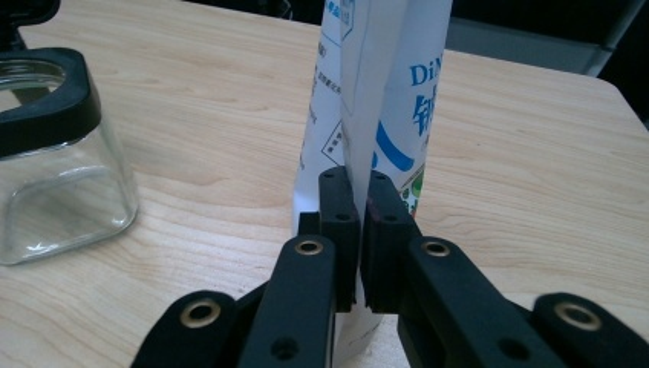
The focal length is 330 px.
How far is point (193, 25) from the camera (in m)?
0.438
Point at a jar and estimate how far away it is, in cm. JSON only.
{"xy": [55, 216], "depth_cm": 19.1}
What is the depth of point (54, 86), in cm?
16.5
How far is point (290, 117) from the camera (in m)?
0.288
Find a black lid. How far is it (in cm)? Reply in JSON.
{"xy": [48, 123], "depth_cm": 13.1}
